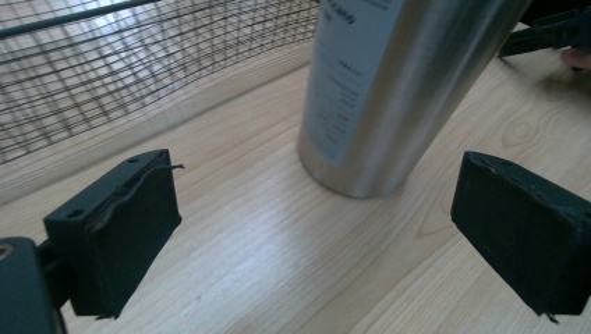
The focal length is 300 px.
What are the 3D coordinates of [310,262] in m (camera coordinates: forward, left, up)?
(0.178, -0.008, -0.056)

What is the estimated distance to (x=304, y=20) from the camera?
0.34m

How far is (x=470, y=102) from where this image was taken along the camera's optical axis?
278 millimetres

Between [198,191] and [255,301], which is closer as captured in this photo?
[255,301]

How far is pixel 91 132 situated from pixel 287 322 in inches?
7.50

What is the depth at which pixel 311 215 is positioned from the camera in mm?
196

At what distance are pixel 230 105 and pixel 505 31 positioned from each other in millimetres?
188

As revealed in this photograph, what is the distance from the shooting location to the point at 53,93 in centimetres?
23.7

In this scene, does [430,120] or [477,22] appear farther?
[430,120]

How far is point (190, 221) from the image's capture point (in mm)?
187

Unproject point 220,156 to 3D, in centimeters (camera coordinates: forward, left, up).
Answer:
(21.8, 5.4, 0.8)

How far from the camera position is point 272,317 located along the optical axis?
15.9 cm

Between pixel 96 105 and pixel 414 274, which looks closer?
pixel 414 274

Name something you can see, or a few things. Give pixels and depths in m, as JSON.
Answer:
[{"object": "tumbler", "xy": [390, 91], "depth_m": 0.138}]

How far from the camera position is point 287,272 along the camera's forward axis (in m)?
0.17

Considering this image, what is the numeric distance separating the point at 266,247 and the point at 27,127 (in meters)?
0.20

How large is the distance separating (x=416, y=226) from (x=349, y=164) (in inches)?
2.48

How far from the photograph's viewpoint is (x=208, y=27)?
31.3 centimetres
